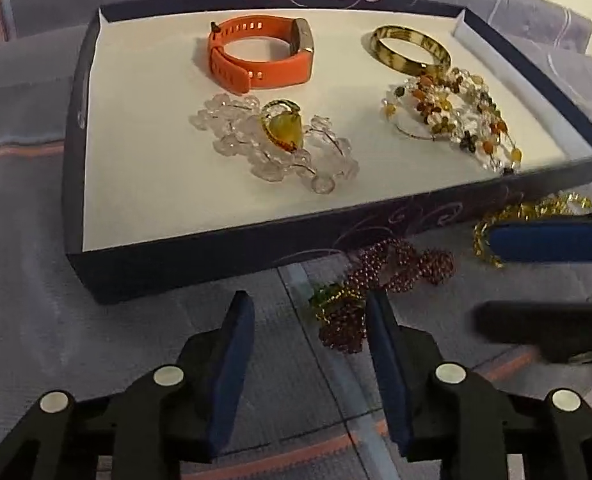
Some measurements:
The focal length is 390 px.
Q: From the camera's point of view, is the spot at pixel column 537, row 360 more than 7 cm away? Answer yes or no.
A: Yes
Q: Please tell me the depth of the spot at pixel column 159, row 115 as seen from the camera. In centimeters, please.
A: Close to 18.0 cm.
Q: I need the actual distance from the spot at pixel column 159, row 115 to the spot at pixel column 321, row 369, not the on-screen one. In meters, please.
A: Looks like 0.140 m.
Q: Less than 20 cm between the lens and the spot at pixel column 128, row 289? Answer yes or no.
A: Yes
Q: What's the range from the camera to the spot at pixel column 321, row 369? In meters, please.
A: The depth is 0.127 m.
